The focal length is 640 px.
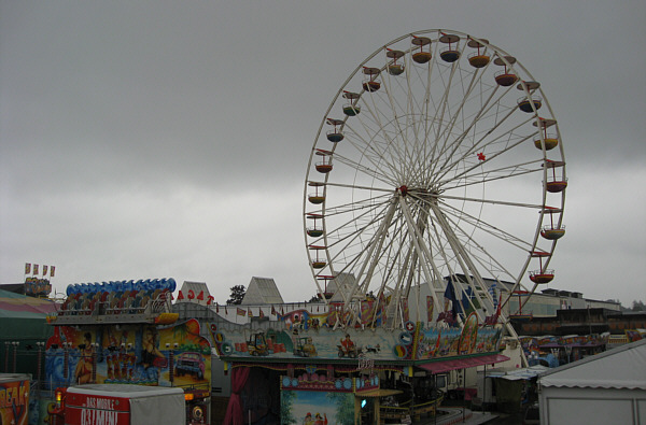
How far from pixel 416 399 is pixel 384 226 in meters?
9.90

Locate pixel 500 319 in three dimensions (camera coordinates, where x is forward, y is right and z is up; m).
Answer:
(36.69, 10.23, -6.16)

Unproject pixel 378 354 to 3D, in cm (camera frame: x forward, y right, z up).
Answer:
(2895, 253, -648)

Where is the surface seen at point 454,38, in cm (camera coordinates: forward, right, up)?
(3538, 735, 971)

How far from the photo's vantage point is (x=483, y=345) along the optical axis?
3509cm

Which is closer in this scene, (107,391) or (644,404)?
(644,404)

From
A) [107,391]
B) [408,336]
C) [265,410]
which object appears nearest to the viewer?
[107,391]

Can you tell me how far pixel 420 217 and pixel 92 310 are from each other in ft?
68.3

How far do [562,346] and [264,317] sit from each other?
90.2 ft

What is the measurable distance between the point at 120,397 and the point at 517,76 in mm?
25261

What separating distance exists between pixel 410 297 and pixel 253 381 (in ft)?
117

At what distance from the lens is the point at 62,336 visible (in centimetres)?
4112

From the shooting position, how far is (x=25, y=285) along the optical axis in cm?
6988

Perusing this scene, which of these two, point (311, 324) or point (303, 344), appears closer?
point (303, 344)

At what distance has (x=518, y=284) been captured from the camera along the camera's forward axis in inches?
1268

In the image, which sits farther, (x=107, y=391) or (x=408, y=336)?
(x=408, y=336)

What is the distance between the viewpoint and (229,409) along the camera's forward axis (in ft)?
105

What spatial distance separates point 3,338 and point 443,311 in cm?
3201

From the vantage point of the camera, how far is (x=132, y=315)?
36281 mm

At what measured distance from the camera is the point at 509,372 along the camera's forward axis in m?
39.9

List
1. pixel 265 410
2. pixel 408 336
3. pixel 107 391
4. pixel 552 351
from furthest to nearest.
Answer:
pixel 552 351 → pixel 265 410 → pixel 408 336 → pixel 107 391

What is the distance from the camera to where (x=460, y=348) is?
1270 inches

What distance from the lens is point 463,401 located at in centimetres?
3766
